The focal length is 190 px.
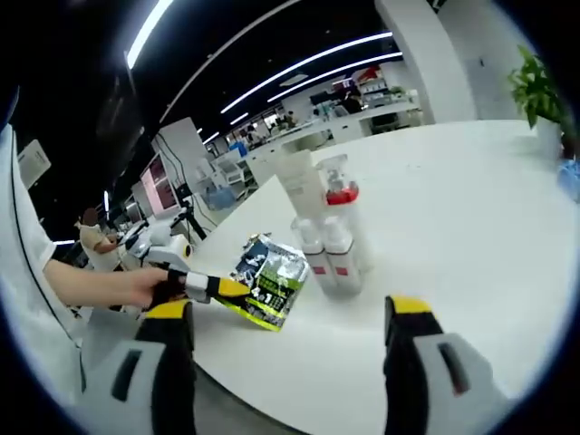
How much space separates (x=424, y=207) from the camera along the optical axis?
302mm

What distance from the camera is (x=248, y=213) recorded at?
687 millimetres

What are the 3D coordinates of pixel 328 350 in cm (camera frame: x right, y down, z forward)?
(4.7, 15.6, 17.8)

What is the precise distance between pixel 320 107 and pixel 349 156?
4588mm

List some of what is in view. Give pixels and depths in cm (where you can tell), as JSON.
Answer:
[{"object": "tall white tube", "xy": [299, 186], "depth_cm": 23.7}, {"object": "white table", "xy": [471, 208]}, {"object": "red collar", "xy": [342, 196], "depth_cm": 21.0}, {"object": "potted plant", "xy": [535, 86]}]

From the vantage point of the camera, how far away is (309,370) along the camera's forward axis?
0.536 ft

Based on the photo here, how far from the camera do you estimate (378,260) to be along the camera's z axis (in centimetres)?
26.2

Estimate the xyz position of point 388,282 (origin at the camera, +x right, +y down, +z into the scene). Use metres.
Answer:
(0.135, 0.089, 0.221)

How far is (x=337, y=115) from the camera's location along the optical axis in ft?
11.037

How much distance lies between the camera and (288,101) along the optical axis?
16.422ft

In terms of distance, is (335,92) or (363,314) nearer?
(363,314)

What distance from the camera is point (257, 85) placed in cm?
422.9

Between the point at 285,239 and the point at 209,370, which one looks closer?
the point at 209,370

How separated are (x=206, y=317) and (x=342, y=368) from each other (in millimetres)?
268

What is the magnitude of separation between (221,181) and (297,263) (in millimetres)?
3701

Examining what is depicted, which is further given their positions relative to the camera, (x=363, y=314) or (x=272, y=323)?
(x=272, y=323)

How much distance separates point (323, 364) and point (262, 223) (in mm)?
441

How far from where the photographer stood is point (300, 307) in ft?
0.829
